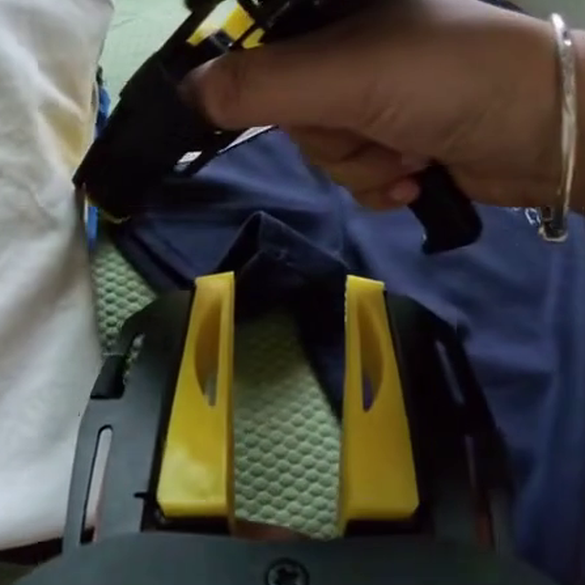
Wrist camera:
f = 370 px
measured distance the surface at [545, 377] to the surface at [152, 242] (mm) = 295
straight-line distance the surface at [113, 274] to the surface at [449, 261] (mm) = 251
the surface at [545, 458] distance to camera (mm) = 194
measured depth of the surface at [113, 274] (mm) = 224
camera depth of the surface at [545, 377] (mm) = 227
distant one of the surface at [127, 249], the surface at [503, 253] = surface at [503, 253]
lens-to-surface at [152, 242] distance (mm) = 238
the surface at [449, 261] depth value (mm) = 280
